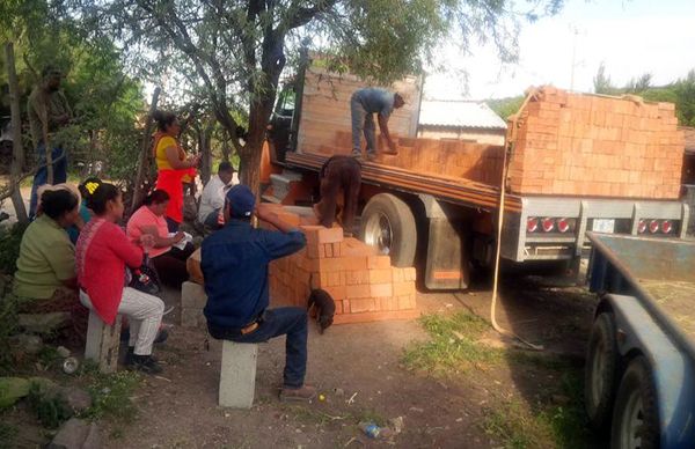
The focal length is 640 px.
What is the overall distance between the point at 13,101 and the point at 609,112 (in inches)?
215

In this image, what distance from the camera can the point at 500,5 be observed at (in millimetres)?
6359

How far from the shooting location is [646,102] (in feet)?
19.7

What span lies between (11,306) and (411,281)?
3432 mm

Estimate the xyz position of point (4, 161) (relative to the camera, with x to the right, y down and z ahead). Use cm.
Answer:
(-715, -131, 1328)

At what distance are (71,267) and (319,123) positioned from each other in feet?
18.7

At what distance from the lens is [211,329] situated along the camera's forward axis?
12.8 ft

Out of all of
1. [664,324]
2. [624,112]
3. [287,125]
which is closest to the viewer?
[664,324]

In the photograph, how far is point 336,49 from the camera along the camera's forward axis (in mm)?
6039

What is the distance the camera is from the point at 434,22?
593 cm

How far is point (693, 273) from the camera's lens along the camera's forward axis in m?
4.72

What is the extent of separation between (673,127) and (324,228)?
11.2 ft

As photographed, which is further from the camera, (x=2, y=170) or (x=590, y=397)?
(x=2, y=170)

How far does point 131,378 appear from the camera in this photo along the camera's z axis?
4.21m

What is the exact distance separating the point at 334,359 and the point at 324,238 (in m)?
1.20

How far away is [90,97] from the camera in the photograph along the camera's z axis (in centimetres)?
680

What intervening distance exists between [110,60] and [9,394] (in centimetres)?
334

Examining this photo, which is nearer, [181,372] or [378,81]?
[181,372]

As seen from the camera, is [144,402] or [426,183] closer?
[144,402]

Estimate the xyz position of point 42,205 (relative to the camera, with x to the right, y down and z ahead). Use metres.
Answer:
(-2.16, -0.14, 4.52)

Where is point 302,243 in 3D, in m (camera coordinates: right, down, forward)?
(-0.27, 0.12, 3.88)

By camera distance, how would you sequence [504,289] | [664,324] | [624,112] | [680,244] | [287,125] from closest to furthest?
[664,324]
[680,244]
[624,112]
[504,289]
[287,125]

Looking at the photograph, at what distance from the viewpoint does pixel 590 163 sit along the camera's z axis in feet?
18.6
